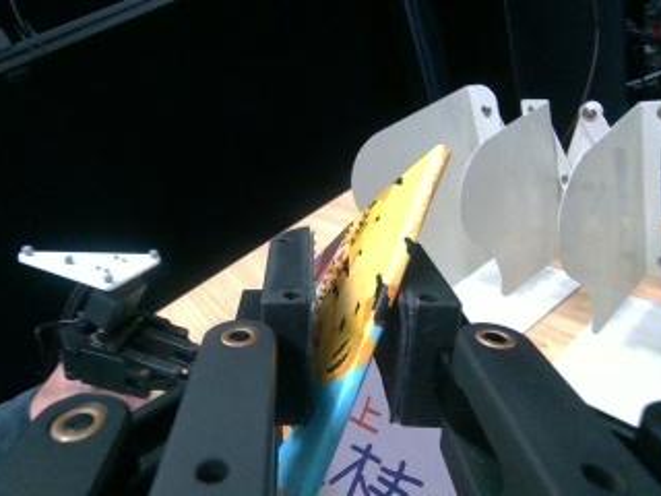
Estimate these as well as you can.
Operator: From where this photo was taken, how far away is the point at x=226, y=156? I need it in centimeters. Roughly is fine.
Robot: 114 centimeters, roughly.
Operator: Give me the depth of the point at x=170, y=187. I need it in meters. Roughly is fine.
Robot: Looks like 1.08 meters.
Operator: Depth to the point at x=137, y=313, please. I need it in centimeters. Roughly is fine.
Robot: Depth: 35 centimeters.
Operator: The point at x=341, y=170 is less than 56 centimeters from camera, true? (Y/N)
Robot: N
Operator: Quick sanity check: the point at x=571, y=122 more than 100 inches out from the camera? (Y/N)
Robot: N
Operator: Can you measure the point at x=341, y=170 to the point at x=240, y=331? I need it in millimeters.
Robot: Close to 1323 millimeters.
